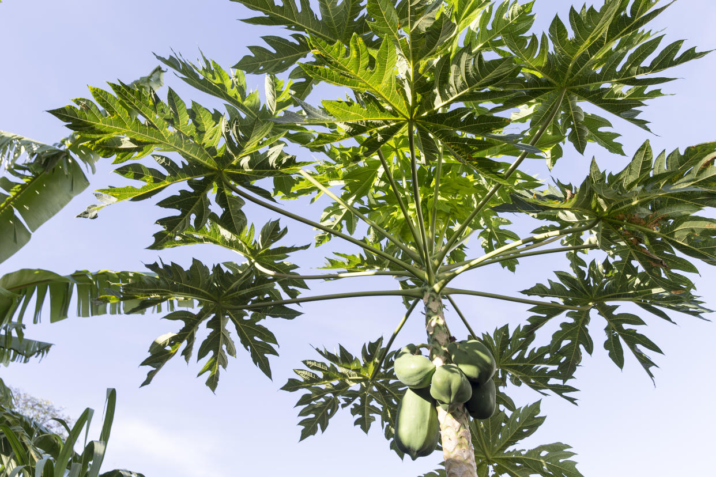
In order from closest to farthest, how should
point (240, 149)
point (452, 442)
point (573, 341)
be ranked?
point (452, 442)
point (240, 149)
point (573, 341)

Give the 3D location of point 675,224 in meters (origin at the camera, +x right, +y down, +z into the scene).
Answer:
(1.58, -0.07, 2.41)

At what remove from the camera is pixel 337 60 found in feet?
6.41

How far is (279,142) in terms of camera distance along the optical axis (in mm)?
2844

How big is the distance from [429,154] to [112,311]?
17.8 ft

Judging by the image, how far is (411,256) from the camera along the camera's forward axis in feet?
9.61

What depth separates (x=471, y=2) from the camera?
2.69 m

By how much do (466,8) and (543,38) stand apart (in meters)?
0.64

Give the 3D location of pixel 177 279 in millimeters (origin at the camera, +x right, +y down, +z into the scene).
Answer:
(-1083, 248, 2926)

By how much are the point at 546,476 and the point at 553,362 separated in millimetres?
745

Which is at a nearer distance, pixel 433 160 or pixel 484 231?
pixel 433 160

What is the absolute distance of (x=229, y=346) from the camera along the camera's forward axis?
3.24 meters

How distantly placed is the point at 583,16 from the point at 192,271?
8.06ft

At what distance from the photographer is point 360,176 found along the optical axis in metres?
3.43

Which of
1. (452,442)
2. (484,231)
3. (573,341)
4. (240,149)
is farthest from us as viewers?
(484,231)

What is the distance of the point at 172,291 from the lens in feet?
9.68

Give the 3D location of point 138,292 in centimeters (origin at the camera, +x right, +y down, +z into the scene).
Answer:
(-131, 32, 289)

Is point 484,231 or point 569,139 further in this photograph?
point 484,231

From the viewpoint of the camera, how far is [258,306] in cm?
294

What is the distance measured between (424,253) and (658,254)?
1.19m

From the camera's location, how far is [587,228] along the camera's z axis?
244cm

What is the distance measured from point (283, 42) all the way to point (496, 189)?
62.8 inches

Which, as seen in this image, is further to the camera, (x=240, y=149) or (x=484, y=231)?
(x=484, y=231)
